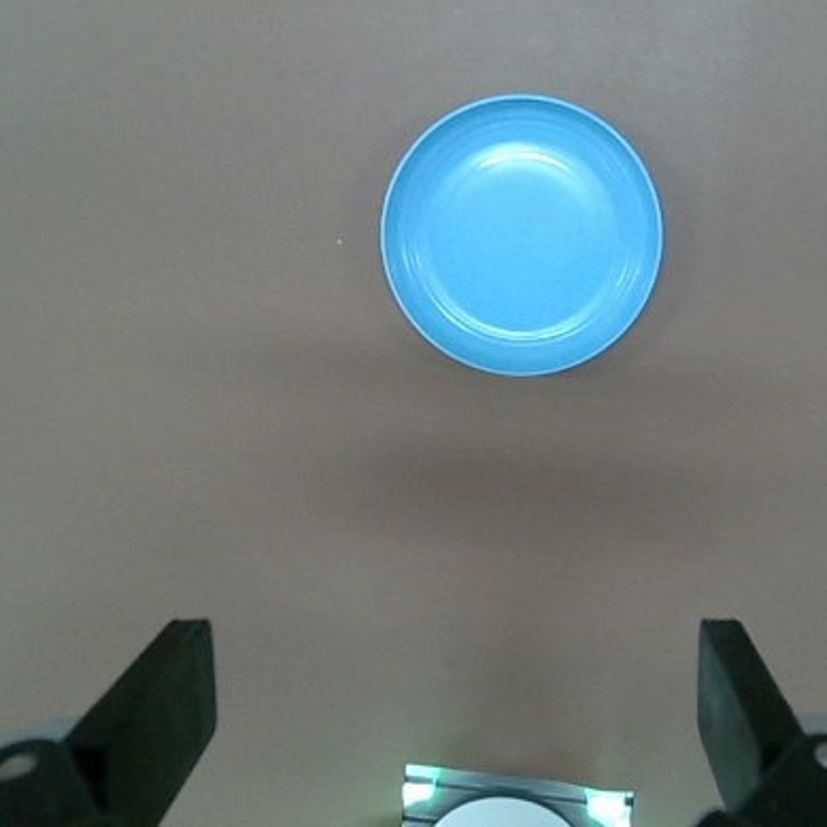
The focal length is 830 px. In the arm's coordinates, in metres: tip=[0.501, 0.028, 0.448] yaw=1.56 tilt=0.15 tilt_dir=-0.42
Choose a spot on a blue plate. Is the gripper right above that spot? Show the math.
Blue plate: pixel (521, 234)
Spot straight below the gripper: (534, 271)
Offset right in the image ≈ -0.008 m
Offset up in the image ≈ 0.027 m
Image right, in the arm's axes = (cos(yaw), sin(yaw)) = (cos(1.56), sin(1.56)) = (0.011, 1.000)
Image up, in the arm's axes = (-sin(yaw), cos(yaw)) = (-1.000, 0.011)
Move = offset right × image right + offset up × image up = -0.008 × (0.011, 1.000) + 0.027 × (-1.000, 0.011) = (-0.027, -0.008) m
New position = tip + move = (0.501, 0.028) + (-0.027, -0.008) = (0.474, 0.020) m
Distance to move = √((-0.027)² + (-0.008)²) = 0.028 m
Lined up (within 0.02 m)? 0.028 ≥ 0.02, so no
